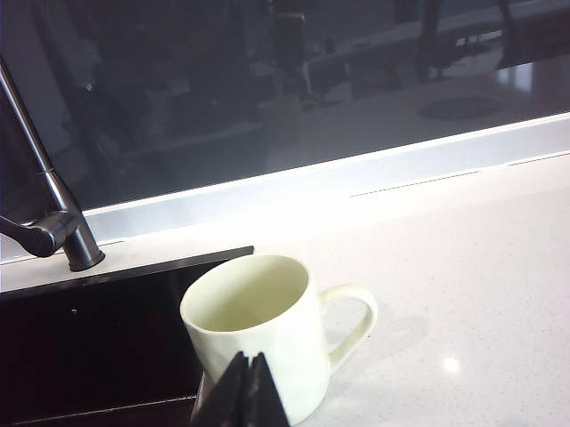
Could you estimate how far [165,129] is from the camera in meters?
0.578

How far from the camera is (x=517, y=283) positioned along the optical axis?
351 millimetres

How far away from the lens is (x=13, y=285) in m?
0.556

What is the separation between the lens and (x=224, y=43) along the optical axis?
53.4cm

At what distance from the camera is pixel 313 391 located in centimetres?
26.6

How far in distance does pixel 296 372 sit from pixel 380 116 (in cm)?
42.1

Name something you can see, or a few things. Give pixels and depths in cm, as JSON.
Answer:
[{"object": "mug", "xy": [268, 330], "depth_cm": 23.0}]

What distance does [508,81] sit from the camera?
22.02 inches

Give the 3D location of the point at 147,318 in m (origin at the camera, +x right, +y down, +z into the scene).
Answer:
(-0.146, 0.110, 0.417)

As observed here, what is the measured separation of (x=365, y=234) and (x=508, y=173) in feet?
0.772

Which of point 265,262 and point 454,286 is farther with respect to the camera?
point 454,286

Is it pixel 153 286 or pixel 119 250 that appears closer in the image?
pixel 153 286

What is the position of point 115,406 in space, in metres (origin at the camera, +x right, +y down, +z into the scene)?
(-0.139, 0.155, 0.325)

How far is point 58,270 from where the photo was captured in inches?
22.42

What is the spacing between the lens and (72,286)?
50.9 centimetres

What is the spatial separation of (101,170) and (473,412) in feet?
1.826

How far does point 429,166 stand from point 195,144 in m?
0.339

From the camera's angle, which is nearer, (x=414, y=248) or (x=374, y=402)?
(x=374, y=402)
